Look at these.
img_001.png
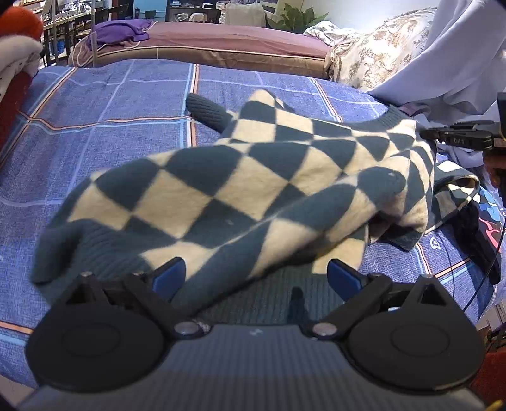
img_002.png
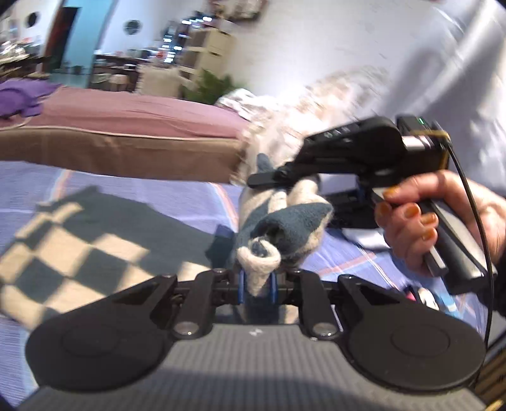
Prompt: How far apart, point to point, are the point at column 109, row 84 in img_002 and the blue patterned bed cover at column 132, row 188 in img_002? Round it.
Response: 4.38m

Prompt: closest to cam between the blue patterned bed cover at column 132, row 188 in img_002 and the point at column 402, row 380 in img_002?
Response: the point at column 402, row 380 in img_002

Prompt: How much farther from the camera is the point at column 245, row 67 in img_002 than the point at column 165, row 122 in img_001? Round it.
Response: 1.59m

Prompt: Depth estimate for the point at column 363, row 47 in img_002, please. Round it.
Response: 1.16m

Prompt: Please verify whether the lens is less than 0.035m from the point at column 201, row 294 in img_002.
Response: no

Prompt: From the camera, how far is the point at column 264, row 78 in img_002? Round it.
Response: 1.75m

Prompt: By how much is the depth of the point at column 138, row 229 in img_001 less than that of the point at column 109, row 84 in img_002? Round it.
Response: 3.13m

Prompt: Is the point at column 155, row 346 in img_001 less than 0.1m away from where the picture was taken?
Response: yes

